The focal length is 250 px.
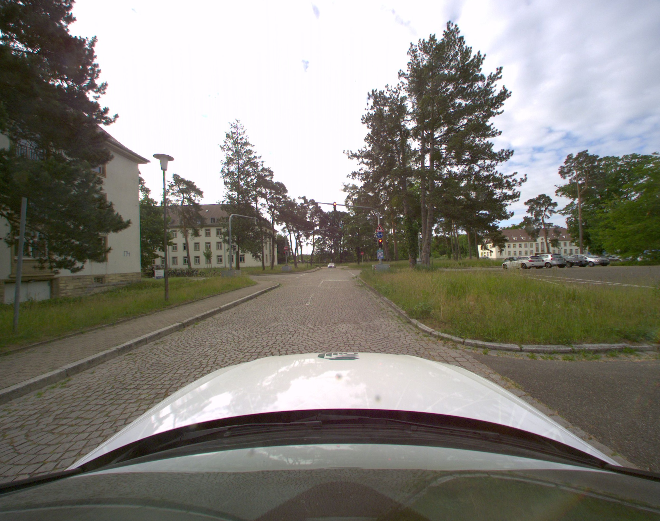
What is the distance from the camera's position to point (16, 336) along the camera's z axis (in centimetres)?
483

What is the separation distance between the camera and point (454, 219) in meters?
26.9

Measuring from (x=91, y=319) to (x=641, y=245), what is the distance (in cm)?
3771

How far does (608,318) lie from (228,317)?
29.8 feet

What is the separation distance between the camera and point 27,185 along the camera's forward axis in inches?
296

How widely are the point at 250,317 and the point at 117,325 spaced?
10.6ft

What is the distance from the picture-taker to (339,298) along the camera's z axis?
10400 mm

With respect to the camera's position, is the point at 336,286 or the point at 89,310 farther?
the point at 336,286

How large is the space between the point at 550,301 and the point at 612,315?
3.37ft

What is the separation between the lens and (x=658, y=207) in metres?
23.7

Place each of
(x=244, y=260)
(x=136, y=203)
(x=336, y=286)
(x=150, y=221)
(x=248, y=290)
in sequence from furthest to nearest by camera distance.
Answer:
(x=244, y=260)
(x=150, y=221)
(x=136, y=203)
(x=336, y=286)
(x=248, y=290)

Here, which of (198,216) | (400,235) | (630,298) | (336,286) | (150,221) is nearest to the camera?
(630,298)

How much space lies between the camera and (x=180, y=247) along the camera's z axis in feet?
210

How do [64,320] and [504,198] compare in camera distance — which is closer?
[64,320]

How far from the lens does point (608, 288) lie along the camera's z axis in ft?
19.5

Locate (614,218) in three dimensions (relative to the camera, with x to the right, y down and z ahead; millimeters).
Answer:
(28746, -4131, 25412)

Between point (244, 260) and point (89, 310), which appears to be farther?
point (244, 260)

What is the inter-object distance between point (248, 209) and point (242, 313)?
33.1m

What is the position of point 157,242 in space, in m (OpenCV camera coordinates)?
(-26.58, -2.50, 37.11)

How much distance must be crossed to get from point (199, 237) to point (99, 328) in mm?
65560

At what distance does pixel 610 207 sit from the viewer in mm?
24138

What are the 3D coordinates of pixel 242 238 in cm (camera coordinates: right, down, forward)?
(-1459, -325, 3899)

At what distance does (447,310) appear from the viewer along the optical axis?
20.0 ft
